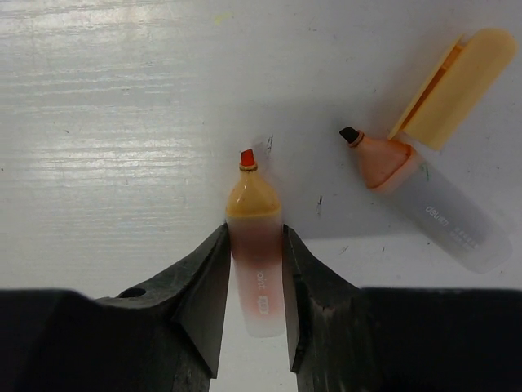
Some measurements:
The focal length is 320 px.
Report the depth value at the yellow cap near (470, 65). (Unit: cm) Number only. 10
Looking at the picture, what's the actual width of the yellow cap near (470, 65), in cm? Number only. 2
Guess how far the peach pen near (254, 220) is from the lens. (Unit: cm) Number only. 13
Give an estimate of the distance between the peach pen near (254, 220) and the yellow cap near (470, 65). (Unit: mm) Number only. 93
